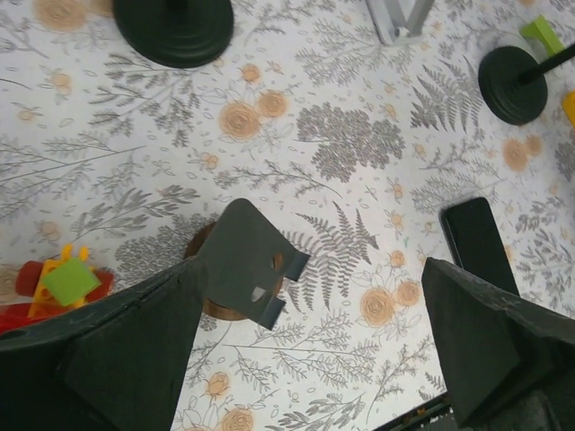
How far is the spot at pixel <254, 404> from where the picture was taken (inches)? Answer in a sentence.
The spot at pixel <254, 404> sits about 13.8 in away.
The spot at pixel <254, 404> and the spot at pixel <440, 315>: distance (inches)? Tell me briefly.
roughly 10.9 in
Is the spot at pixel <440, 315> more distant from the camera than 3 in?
yep
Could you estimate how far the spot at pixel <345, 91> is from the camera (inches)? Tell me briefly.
17.1 in, roughly.
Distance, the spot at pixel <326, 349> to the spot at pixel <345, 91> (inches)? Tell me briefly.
roughly 11.1 in
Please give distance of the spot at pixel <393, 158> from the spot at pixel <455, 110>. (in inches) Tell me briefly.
About 4.8 in apart.
